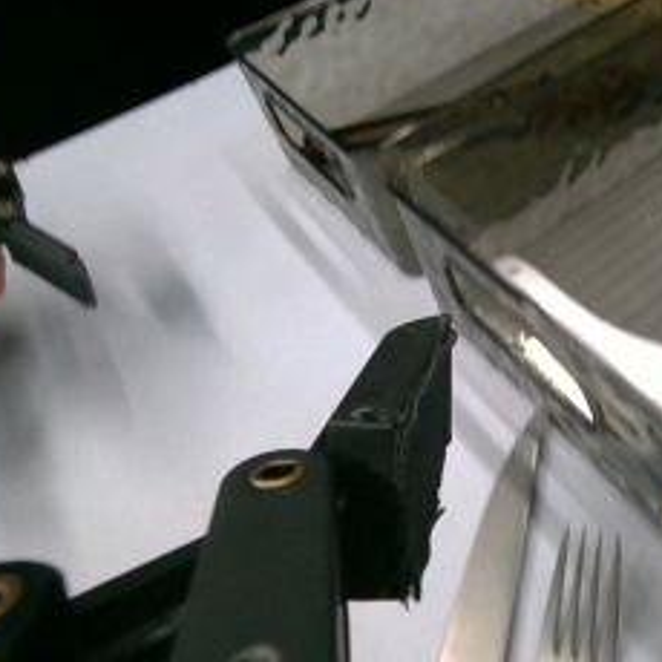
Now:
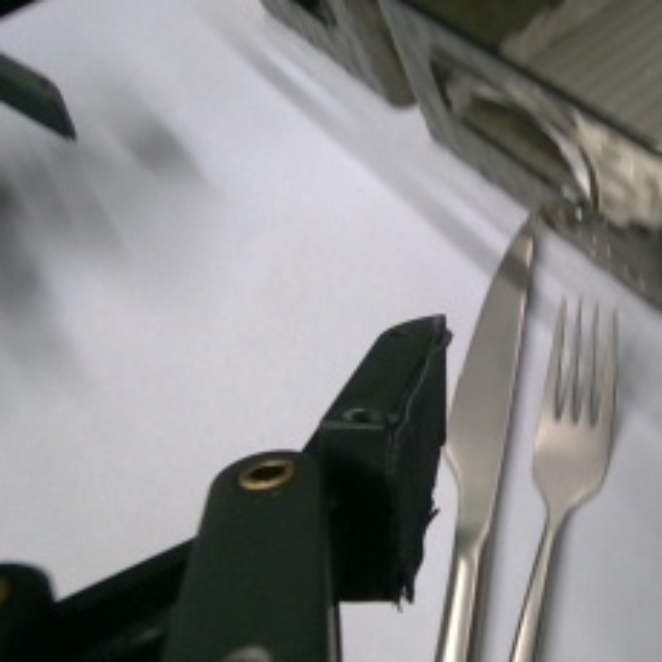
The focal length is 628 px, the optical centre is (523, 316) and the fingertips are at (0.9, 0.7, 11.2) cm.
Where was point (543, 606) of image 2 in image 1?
out of view
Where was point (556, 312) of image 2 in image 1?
[560, 532]
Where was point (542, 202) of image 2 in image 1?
[548, 403]
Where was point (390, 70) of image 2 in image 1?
[403, 246]
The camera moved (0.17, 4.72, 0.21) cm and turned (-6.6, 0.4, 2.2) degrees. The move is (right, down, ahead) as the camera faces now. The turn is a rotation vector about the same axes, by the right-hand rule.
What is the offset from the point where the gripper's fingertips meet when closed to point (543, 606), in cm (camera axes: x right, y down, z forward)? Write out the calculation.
In image 1: out of view, so can't triangulate
Estimated depth ≈ 17.2 cm
Right of the camera = (x - centre x) * depth / focal length = (543 - 523) * 17.2 / 628 = 0.5 cm
Down from the camera = (y - centre y) * depth / focal length = (606 - 316) * 17.2 / 628 = 7.9 cm
Offset = (right, down, depth) - fingertips = (0.5, 7.9, 17.2) - (0.9, 0.7, 11.2) = (-0.4, 7.2, 6.0) cm
Between the fingers? no
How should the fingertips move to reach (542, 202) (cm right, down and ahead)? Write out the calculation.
In image 1: (548, 403)
Lens distortion: small
With the camera's turn undone = (548, 403) rotated by (6.6, -0.4, -2.2) degrees = (545, 329)
Shift in y = 329 - 202 = 127 px
Pixels from centre = 329 - 316 = 13 px
Depth = (focal length * move down - pixels from centre * move ahead) / shift = (628 * 4.72 - 13 * 0.21) / 127 = (2964.16 - 2.73) / 127 = 2961.43 / 127 = 23.3 cm
Right of the camera = (x - centre x) * depth / focal length = (542 - 523) * 23.3 / 628 = 0.7 cm
Down from the camera = (y - centre y) * depth / focal length = (202 - 316) * 23.3 / 628 = -4.2 cm
Offset = (right, down, depth) - fingertips = (0.7, -4.2, 23.3) - (0.9, 0.7, 11.2) = (-0.2, -4.9, 12.1) cm
Between the fingers? no
